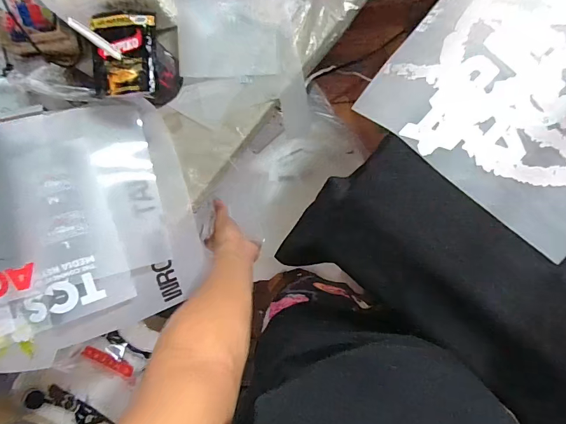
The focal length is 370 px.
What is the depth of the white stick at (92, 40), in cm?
43.1
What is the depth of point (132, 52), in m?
0.47
